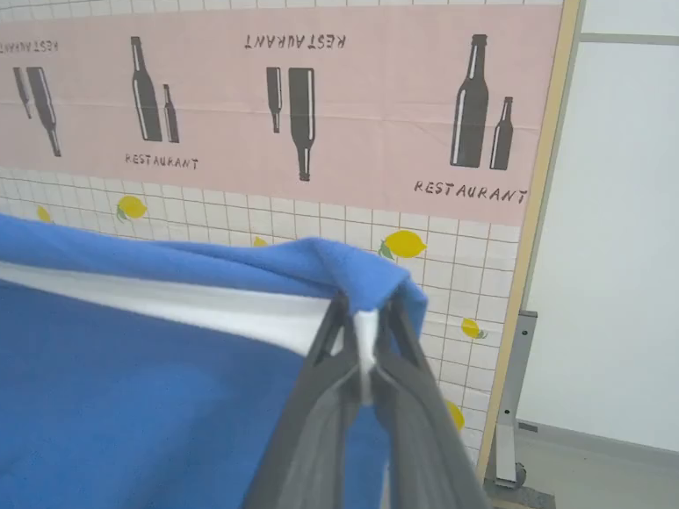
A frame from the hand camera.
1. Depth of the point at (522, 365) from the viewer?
About 93.1 centimetres.
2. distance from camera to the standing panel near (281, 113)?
About 73.3 centimetres.
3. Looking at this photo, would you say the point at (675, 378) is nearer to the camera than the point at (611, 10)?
No.
